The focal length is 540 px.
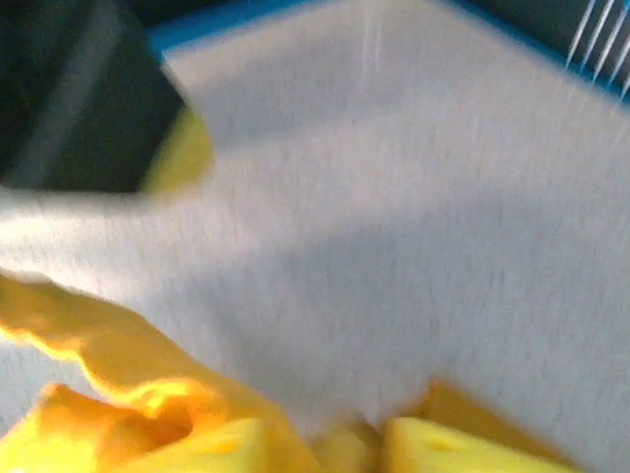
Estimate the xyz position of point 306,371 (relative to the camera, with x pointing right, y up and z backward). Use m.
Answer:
(-0.005, -0.090, -0.358)

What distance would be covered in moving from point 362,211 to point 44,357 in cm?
26.2

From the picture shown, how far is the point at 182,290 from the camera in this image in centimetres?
40.0

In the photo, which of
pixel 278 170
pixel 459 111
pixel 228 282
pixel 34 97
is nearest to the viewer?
pixel 34 97

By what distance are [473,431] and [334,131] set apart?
0.988 feet

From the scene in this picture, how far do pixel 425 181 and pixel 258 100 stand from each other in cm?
19.4

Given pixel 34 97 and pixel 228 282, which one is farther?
pixel 228 282

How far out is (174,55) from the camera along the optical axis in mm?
602

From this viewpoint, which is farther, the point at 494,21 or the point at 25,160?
the point at 494,21

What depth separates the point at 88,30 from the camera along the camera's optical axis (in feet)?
0.469

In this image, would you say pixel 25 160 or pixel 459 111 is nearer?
pixel 25 160

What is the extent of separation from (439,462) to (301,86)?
0.527 metres

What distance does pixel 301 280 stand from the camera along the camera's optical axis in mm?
405

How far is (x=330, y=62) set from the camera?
59.3cm

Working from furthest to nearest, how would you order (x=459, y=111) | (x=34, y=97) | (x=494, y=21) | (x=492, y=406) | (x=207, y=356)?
(x=494, y=21) → (x=459, y=111) → (x=207, y=356) → (x=492, y=406) → (x=34, y=97)

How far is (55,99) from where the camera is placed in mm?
144

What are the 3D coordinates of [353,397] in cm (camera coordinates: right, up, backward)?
(2.5, -10.4, -34.6)

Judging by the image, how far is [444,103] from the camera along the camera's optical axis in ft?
1.791

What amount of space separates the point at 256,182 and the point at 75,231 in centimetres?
15.4

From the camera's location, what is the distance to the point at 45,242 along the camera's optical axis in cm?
43.0

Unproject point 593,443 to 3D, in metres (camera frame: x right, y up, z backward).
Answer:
(0.173, -0.129, -0.325)

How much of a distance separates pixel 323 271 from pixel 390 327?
68mm

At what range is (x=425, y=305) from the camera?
0.390m
